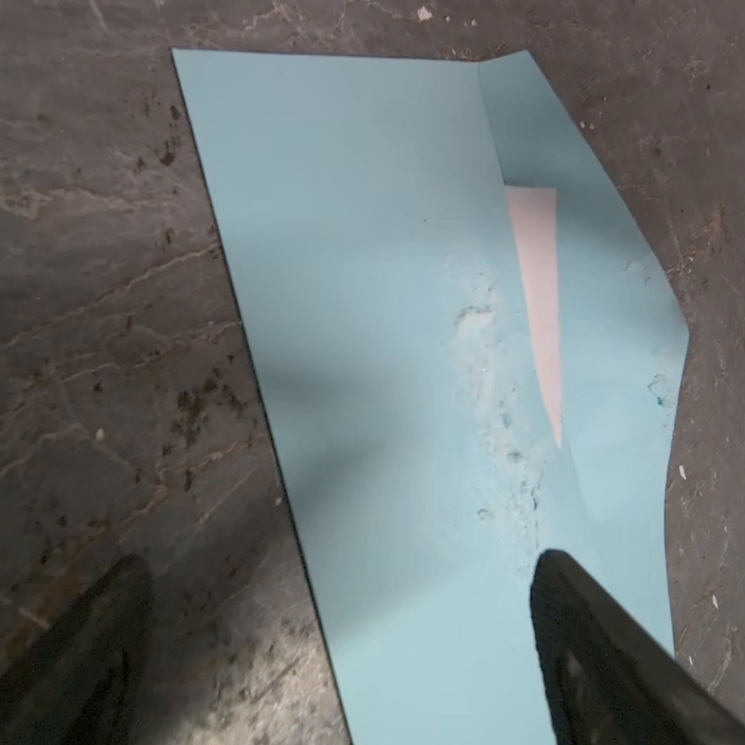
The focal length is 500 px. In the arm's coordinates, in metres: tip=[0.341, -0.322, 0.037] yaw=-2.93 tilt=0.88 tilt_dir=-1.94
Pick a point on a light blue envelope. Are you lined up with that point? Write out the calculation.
Light blue envelope: pixel (355, 155)
Going straight down, the gripper lands at: (281, 565)
Gap right in the image ~ 0.018 m
Gap up in the image ~ 0.100 m
Image right, in the arm's axes = (cos(yaw), sin(yaw)) = (cos(-2.93), sin(-2.93)) = (-0.978, -0.210)
Image up, in the arm's axes = (-sin(yaw), cos(yaw)) = (0.210, -0.978)
Move = gap right * image right + gap up * image up = 0.018 * (-0.978, -0.210) + 0.100 * (0.210, -0.978) = (0.003, -0.102) m
New position = tip + move = (0.341, -0.322) + (0.003, -0.102) = (0.344, -0.424) m
Length of the move = sqrt(0.003**2 + (-0.102)**2) = 0.102 m
Lined up (within 0.02 m)? 0.102 >= 0.02, so no
